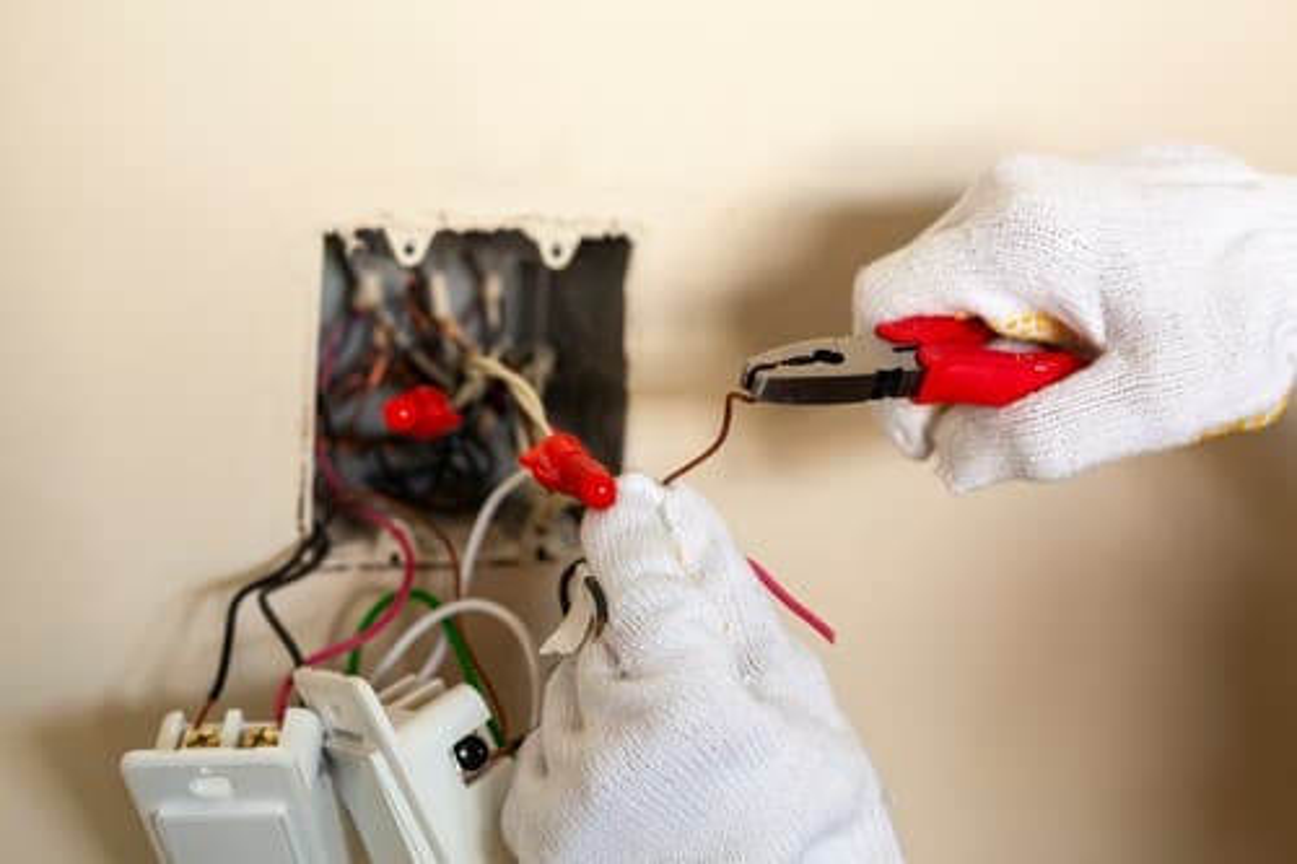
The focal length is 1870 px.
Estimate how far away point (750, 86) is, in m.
0.631
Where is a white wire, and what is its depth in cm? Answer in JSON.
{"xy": [463, 572], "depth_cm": 63.3}
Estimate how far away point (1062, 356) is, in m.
0.553
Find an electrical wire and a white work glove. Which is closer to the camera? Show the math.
Electrical wire: pixel (400, 590), depth ≈ 64.2 cm
White work glove: pixel (691, 714), depth ≈ 51.0 cm
Depths: 51.0 < 64.2
Closer to the camera: white work glove
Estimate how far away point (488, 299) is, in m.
0.637
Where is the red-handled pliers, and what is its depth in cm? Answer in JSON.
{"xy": [906, 367], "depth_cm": 54.5}
